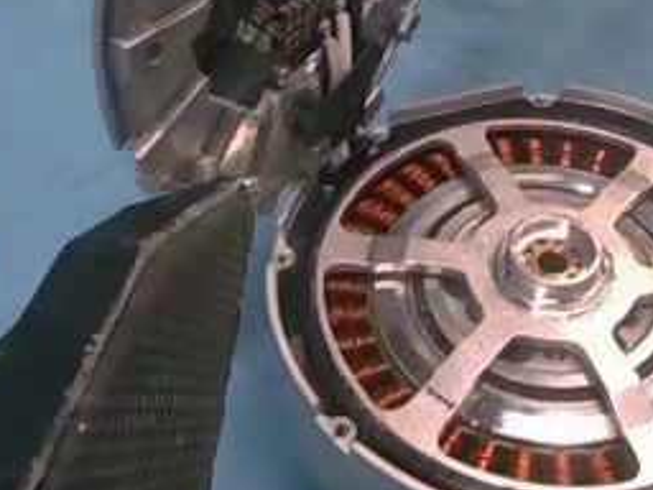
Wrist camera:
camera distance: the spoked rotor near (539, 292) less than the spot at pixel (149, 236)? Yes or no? No.
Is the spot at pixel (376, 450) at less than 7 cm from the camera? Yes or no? No.
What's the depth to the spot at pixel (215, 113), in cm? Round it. 15
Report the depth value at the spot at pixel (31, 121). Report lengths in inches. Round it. 10
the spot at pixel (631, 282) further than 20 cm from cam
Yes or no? No.
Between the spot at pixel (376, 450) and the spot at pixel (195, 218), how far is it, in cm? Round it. 6
